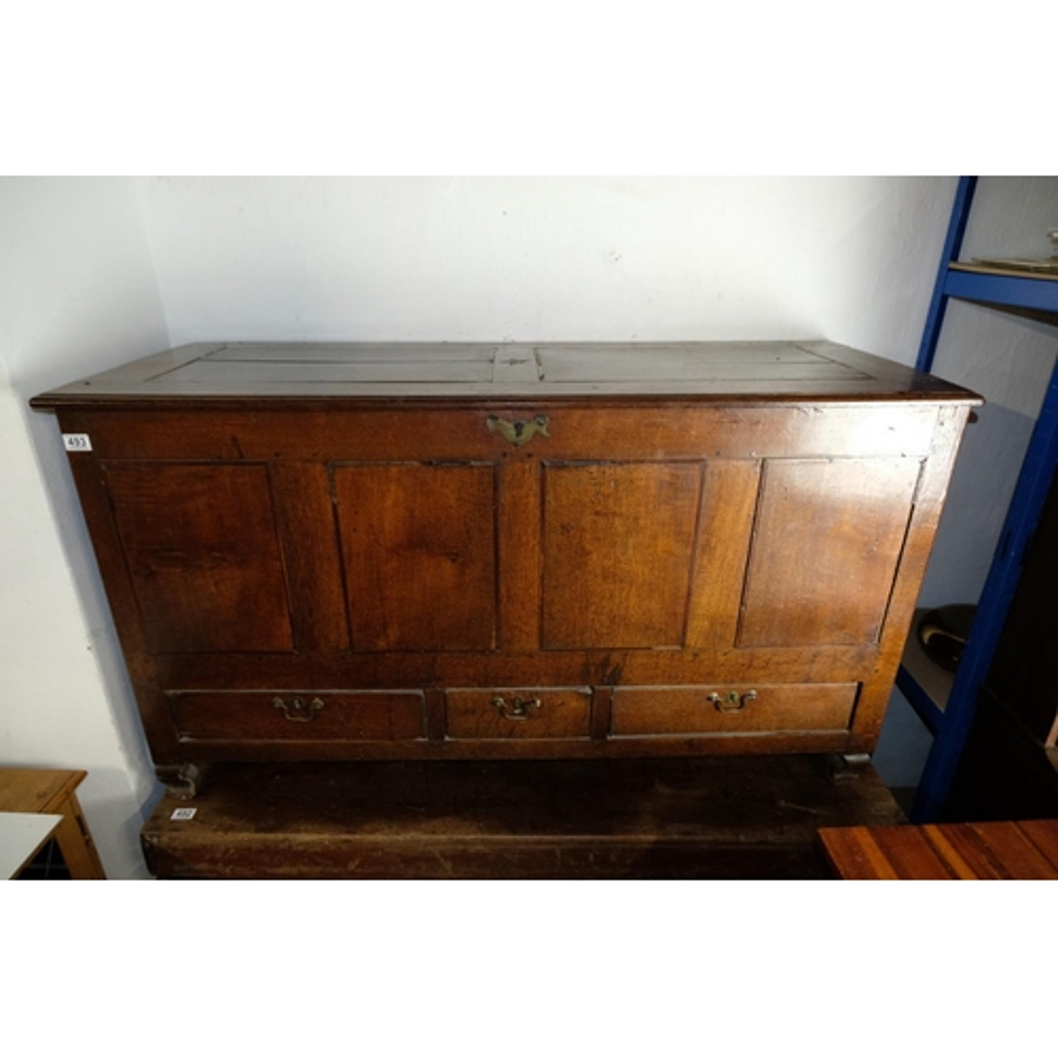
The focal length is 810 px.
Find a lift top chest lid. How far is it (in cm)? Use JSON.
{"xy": [508, 373], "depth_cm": 129.6}
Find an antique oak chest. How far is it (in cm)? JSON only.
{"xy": [508, 546], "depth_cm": 122.6}
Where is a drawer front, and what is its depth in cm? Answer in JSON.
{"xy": [299, 716], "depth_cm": 134.7}
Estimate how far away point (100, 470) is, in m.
1.19
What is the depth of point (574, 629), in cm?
128.2
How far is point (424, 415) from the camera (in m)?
1.15
